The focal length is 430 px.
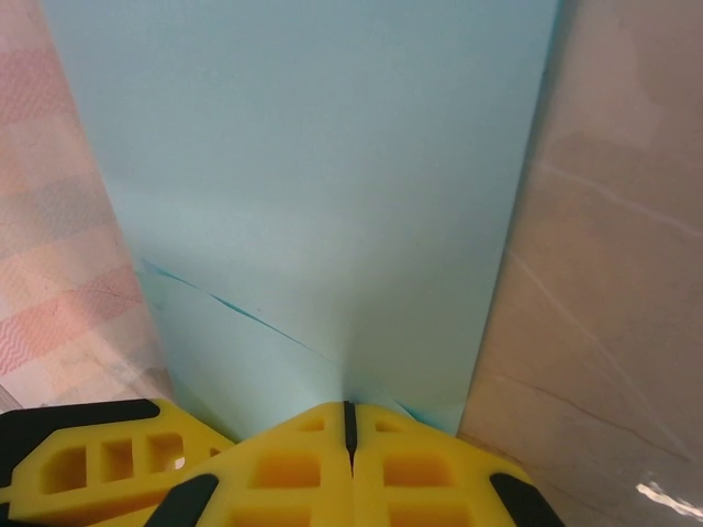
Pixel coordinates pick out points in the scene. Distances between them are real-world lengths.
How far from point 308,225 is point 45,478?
0.308 ft

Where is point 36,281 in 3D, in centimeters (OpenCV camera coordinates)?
(-14.8, 0.8, 20.4)

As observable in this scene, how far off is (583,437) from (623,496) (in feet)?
0.035

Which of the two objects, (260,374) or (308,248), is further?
(260,374)

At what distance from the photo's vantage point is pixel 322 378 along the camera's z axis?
0.095 metres

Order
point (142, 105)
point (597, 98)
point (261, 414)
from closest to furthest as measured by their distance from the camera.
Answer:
point (597, 98)
point (142, 105)
point (261, 414)

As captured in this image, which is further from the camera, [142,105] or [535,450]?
[142,105]

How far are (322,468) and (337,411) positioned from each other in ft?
0.065

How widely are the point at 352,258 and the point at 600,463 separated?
49 mm

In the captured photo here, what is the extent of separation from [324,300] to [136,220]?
6.2 cm

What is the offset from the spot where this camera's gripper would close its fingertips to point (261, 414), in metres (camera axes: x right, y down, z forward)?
(-0.025, 0.006, 0.026)

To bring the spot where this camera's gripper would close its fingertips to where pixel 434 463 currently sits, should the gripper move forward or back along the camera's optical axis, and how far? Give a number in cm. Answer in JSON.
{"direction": "back", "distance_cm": 2.3}

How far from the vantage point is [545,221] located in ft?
0.171

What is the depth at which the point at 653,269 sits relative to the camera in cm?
4.8

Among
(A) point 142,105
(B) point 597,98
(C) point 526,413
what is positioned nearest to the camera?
(B) point 597,98

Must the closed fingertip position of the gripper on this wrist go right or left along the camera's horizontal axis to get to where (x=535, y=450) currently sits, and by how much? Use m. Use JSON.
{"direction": "right", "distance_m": 0.029}

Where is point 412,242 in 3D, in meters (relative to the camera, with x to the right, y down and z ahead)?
(0.010, -0.003, 0.065)

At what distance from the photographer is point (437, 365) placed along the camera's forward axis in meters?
0.073

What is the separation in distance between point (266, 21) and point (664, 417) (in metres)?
0.077

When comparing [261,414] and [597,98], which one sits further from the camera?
[261,414]

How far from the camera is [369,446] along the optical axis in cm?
7.0

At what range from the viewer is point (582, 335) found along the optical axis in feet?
0.183

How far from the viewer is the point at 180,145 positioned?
0.089 metres

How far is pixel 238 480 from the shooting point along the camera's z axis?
6.2cm

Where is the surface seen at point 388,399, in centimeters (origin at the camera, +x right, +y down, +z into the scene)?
(0.8, 2.6, 8.5)

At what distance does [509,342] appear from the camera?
6.3 centimetres

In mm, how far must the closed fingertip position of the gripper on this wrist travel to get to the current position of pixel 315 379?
13
